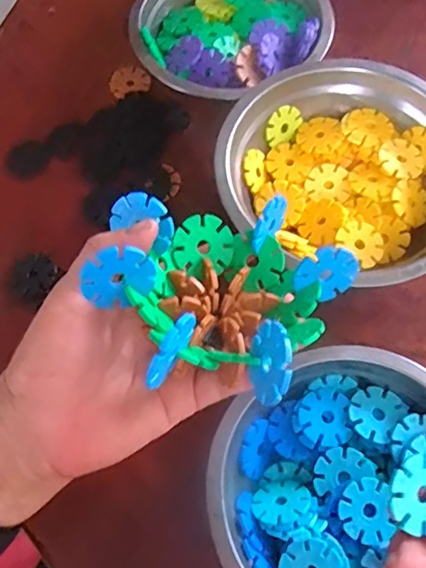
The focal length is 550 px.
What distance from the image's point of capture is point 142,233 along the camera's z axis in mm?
240

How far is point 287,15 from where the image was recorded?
1.355 ft

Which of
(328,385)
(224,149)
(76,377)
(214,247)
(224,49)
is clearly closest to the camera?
(76,377)

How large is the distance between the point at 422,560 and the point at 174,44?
1.207ft

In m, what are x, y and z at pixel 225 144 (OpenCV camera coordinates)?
(0.008, -0.091, 0.355)

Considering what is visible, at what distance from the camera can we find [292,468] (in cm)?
30.7

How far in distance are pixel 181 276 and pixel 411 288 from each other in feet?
0.56

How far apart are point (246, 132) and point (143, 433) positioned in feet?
0.70

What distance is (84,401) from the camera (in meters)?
0.24

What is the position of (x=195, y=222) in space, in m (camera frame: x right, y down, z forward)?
(-0.009, -0.031, 0.273)

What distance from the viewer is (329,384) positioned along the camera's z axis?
0.31 meters

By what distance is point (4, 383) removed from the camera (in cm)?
23.8

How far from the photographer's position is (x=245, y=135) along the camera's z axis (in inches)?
14.40

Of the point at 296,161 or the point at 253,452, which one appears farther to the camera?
the point at 296,161

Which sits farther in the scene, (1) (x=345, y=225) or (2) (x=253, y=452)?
(1) (x=345, y=225)

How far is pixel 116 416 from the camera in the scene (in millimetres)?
245

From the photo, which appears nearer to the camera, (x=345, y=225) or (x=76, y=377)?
(x=76, y=377)

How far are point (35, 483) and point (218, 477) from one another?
0.09 m

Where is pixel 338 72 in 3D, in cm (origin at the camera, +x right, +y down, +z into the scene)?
(8.5, -14.2, 36.8)

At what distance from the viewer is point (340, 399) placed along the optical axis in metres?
0.31

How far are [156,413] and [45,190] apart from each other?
8.50 inches

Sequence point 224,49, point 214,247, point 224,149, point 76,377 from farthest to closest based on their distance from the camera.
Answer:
point 224,49, point 224,149, point 214,247, point 76,377

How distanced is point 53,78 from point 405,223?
28.7 centimetres
